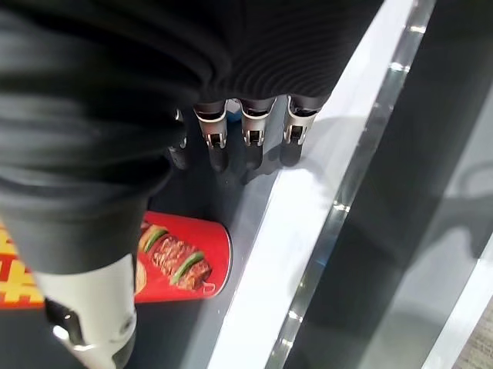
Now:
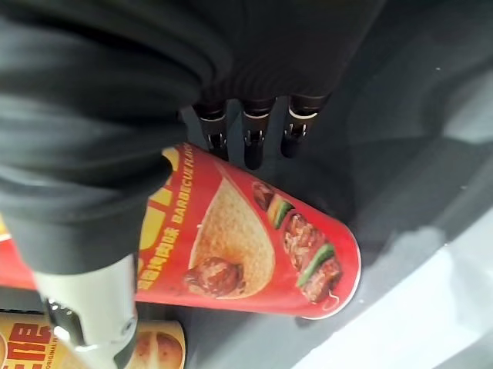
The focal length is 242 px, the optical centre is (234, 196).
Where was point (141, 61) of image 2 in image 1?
on the gripper
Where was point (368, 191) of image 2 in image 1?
hidden
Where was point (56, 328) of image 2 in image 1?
on the gripper
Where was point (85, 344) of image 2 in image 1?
on the gripper
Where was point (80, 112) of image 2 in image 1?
on the gripper
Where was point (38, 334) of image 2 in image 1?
out of view
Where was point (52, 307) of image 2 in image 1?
on the gripper
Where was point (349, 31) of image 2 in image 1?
on the gripper
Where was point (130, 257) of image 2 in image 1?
on the gripper
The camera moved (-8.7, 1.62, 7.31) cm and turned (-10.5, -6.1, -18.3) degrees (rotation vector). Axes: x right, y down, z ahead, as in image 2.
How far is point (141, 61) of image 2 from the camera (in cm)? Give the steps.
Match in image 1: it moves with the camera, so can't triangulate
Estimated depth ≈ 4.4 cm
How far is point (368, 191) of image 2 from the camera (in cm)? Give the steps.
Match in image 1: hidden, so can't triangulate
Estimated depth ≈ 13.8 cm
